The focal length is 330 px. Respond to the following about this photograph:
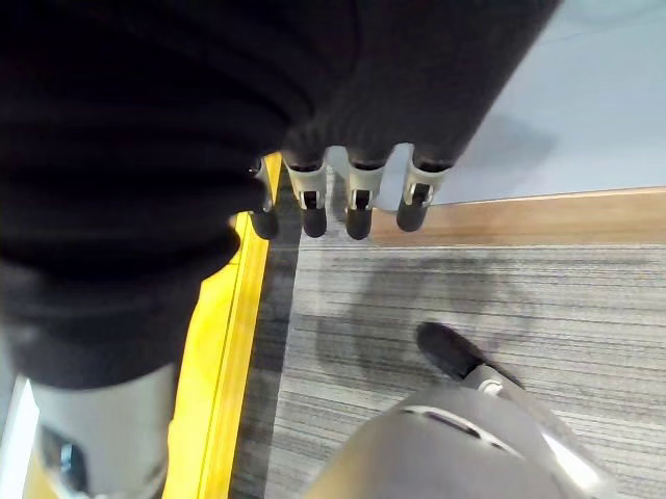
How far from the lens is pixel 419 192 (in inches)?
6.39

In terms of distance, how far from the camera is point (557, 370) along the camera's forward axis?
49.6 cm

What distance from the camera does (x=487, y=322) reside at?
548 millimetres

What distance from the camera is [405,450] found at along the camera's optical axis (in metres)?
0.136

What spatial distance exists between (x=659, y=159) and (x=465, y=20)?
15.30 inches

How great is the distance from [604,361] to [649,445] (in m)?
0.118

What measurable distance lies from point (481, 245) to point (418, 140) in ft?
1.738

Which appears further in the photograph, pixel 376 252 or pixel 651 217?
pixel 376 252

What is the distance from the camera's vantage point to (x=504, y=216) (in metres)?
0.455

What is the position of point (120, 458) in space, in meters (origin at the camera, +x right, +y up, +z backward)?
(-0.041, -0.040, -0.068)

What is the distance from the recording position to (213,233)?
6.5 cm

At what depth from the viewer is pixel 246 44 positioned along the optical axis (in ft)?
0.176

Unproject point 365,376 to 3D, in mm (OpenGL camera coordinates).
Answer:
(91, -207, -615)

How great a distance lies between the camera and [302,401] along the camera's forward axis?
2.156ft

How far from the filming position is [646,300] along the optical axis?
46.9 cm

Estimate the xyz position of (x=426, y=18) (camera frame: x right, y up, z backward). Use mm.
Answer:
(20, 46, -61)

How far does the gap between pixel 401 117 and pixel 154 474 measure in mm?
115

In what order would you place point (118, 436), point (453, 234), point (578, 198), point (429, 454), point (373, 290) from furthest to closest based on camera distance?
point (373, 290) > point (453, 234) > point (578, 198) > point (429, 454) > point (118, 436)

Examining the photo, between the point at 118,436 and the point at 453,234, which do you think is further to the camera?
the point at 453,234

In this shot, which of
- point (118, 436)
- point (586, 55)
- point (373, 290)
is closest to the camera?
point (118, 436)

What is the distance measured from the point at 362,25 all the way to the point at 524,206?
0.445 meters

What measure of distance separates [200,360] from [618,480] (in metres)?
0.617

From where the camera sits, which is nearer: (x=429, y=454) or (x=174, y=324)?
(x=174, y=324)
